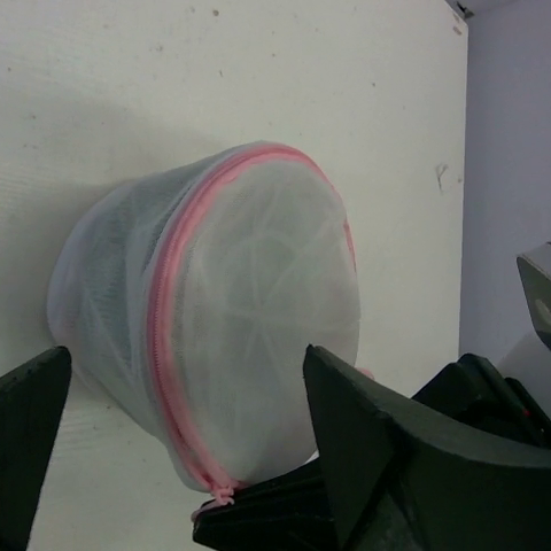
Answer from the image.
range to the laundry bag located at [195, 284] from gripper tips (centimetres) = 3.0
